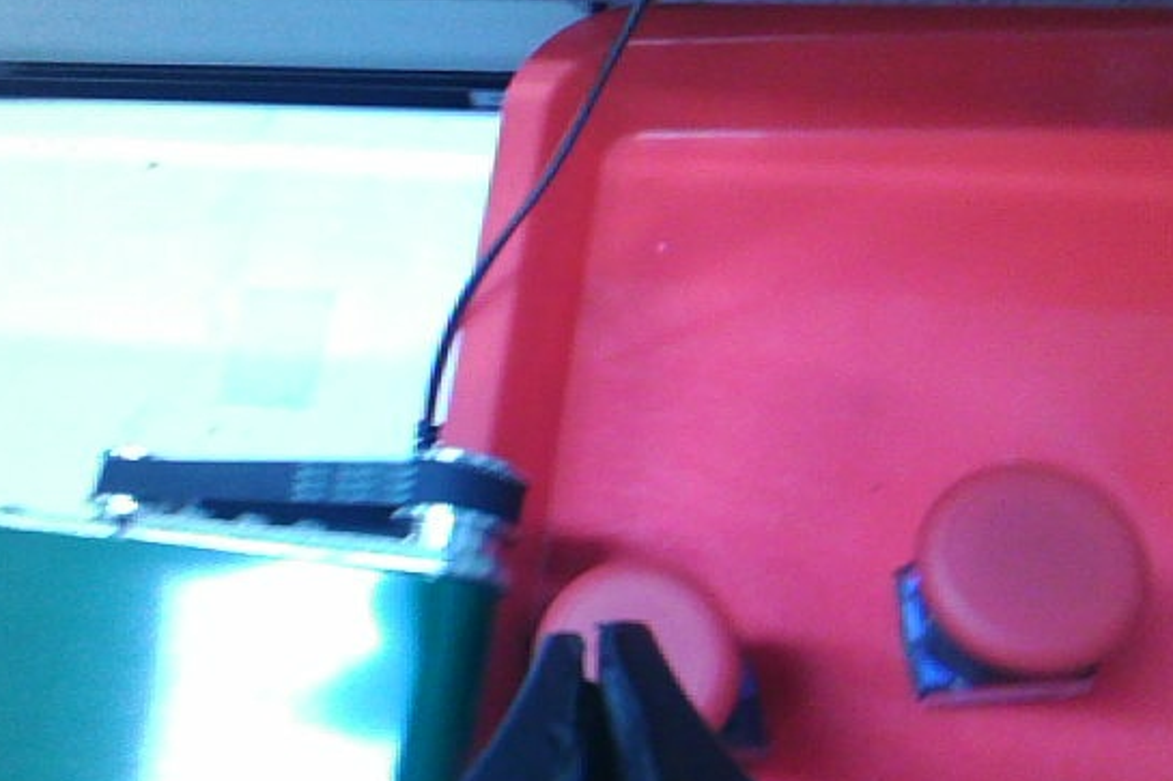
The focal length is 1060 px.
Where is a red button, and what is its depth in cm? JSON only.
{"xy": [1032, 564], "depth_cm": 18.7}
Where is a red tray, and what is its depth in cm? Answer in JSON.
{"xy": [849, 259], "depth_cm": 30.0}
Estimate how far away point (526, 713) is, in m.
0.093
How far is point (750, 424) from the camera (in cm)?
28.6
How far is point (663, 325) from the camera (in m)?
0.302
